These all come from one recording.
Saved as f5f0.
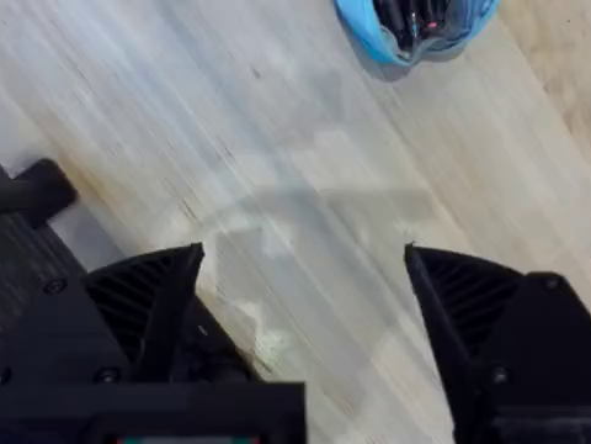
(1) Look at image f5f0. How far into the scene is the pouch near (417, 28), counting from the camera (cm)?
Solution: Approximately 36.8 cm.
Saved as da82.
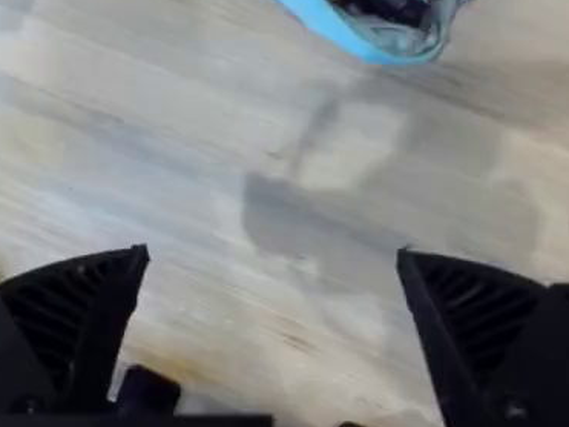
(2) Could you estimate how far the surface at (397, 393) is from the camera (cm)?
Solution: Approximately 42.0 cm.
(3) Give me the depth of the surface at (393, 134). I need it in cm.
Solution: Approximately 38.1 cm.
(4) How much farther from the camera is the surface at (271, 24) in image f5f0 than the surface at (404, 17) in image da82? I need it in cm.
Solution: 6.8 cm.
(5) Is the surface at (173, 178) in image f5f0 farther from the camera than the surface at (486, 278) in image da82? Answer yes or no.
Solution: Yes.
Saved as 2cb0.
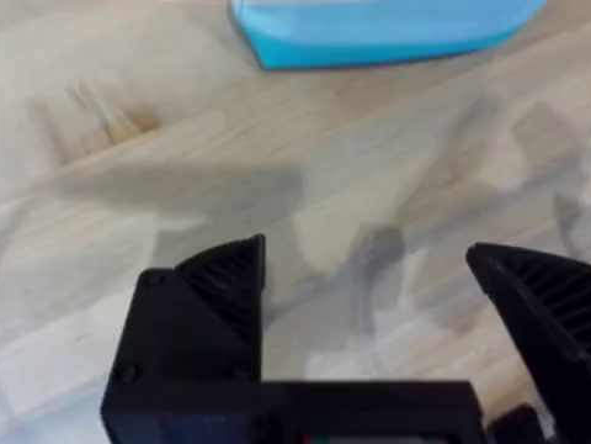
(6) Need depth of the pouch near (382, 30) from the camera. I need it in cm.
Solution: Approximately 30.9 cm.
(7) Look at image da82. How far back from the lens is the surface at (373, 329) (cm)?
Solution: Approximately 41.2 cm.
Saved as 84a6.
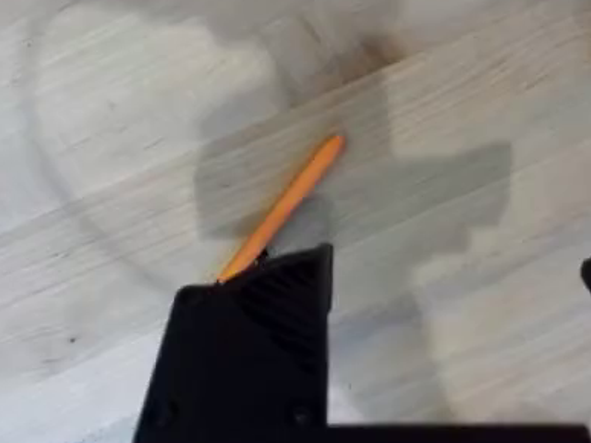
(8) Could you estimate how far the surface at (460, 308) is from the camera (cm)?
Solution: Approximately 36.1 cm.
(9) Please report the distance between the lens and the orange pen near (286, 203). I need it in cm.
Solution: Approximately 32.0 cm.
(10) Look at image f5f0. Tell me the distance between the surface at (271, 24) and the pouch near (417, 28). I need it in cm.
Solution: Approximately 12.8 cm.
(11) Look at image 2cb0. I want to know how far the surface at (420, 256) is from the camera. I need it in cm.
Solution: Approximately 36.8 cm.
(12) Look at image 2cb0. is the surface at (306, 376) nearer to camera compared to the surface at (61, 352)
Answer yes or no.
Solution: No.
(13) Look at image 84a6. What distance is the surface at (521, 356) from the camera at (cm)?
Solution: Approximately 37.6 cm.
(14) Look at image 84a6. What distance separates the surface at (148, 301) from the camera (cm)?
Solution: Approximately 33.6 cm.
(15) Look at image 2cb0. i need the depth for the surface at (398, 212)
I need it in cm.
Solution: Approximately 36.3 cm.
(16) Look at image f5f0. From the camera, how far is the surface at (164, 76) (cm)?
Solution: Approximately 40.5 cm.
